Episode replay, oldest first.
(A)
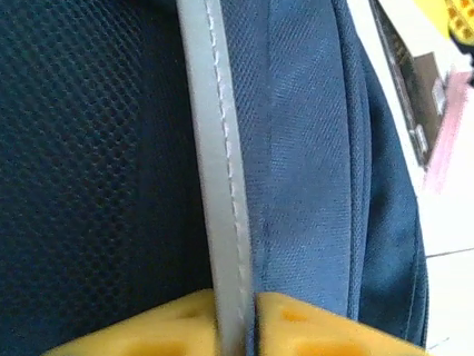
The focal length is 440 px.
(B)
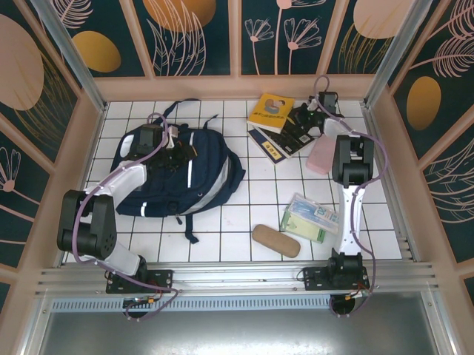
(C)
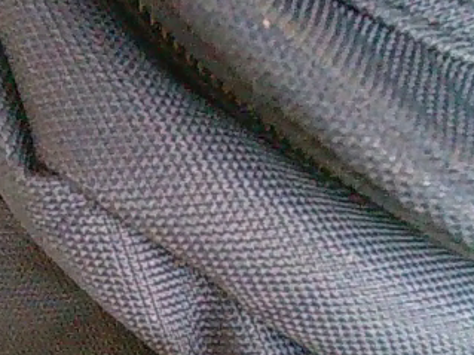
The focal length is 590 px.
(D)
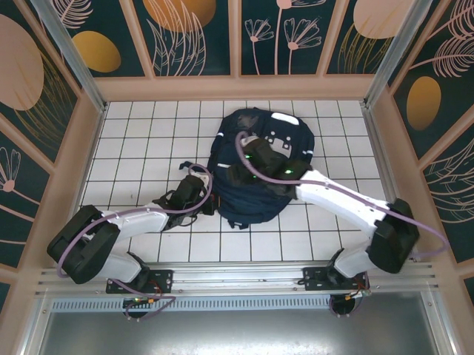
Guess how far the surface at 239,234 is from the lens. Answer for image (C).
about 5.6 centimeters
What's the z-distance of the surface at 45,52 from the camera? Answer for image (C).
about 5.5 centimeters
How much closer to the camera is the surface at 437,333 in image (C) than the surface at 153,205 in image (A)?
4.1 centimeters
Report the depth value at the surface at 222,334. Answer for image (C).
about 6.1 centimeters
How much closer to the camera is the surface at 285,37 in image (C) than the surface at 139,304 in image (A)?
4.3 centimeters
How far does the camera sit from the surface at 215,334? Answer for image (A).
about 7.4 centimeters
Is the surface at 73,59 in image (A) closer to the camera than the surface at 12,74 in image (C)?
no
